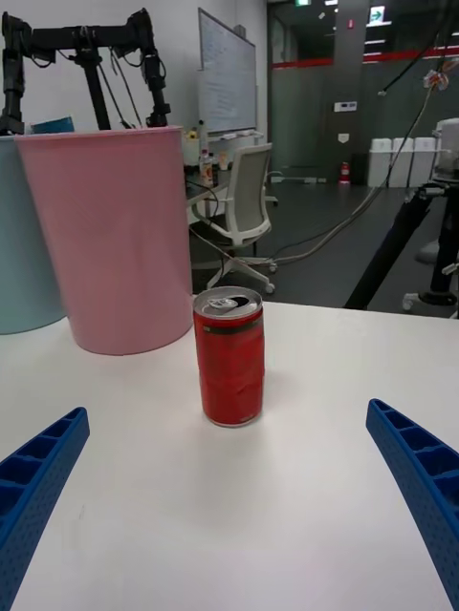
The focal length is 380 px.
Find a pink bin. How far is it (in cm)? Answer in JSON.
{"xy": [115, 227], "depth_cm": 34.4}
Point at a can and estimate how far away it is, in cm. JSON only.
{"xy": [229, 336], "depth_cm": 26.2}
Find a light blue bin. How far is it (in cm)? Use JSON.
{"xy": [29, 289], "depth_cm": 45.0}
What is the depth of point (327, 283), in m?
2.701
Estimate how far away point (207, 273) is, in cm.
292.7
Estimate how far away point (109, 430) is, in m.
0.308
